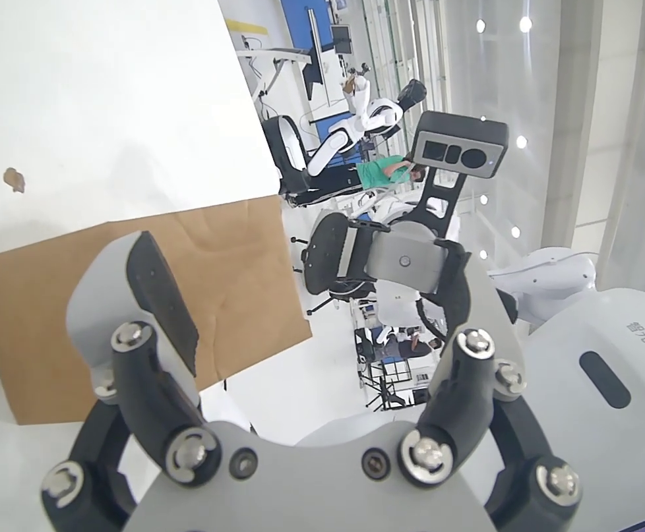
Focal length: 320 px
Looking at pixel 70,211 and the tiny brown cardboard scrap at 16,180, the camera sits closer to the tiny brown cardboard scrap at 16,180.
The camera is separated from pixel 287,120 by 2616 millimetres.
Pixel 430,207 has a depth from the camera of 320 millimetres.
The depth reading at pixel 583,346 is 374 millimetres.
